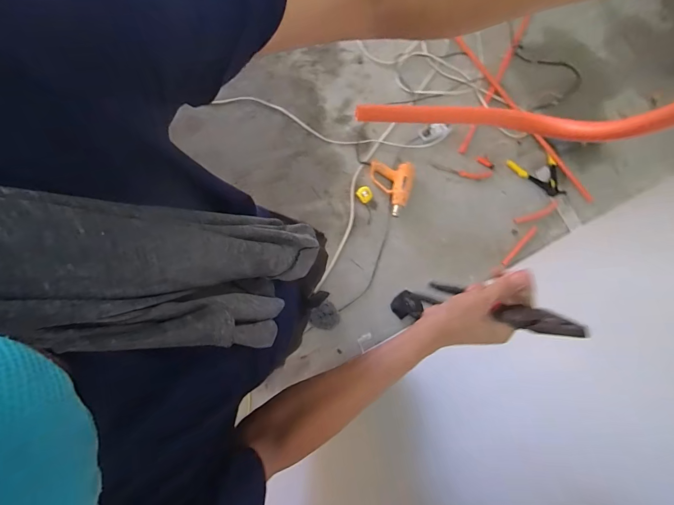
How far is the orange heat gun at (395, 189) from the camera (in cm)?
151.5
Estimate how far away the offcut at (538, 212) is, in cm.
153.1
